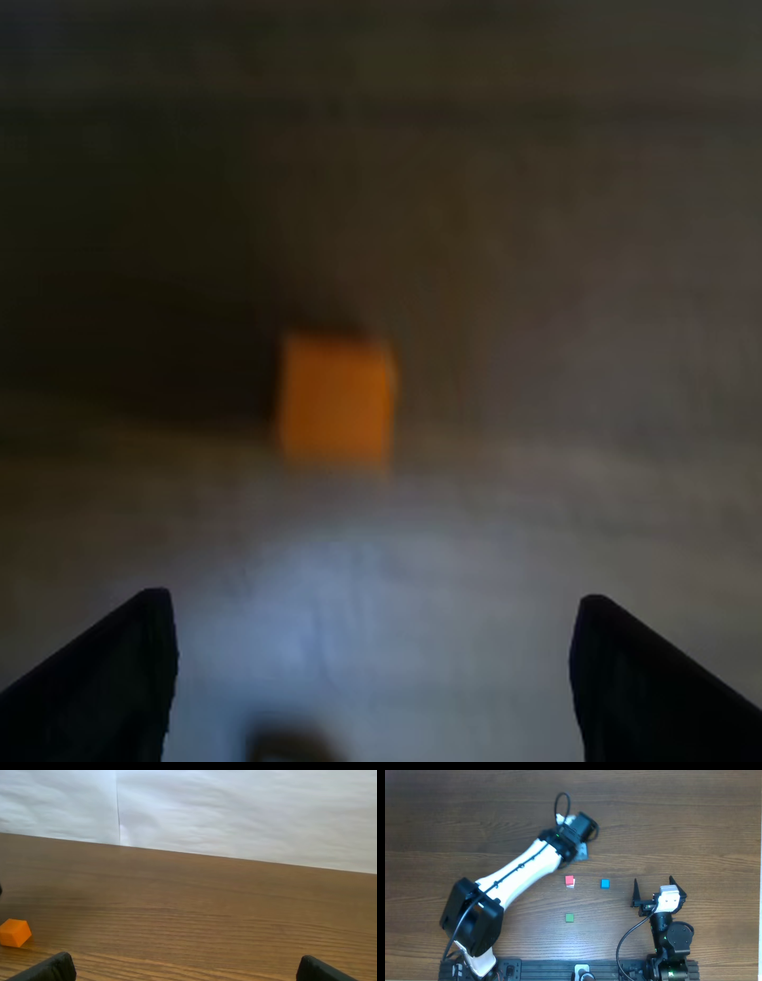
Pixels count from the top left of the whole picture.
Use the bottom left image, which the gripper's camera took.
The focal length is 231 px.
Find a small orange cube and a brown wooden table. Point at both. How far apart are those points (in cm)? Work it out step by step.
Small orange cube: pixel (13, 934), depth ≈ 30.2 cm
Brown wooden table: pixel (229, 909), depth ≈ 43.0 cm
Gap in the image plane ≈ 31.0 cm
Depth gap = 43.0 − 30.2 = 12.8 cm
Distance = √(gap in the image plane² + depth gap²) = √(31.0² + 12.8²) = 33.5 cm
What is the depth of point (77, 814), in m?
0.609
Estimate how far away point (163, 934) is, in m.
0.360
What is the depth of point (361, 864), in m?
0.605
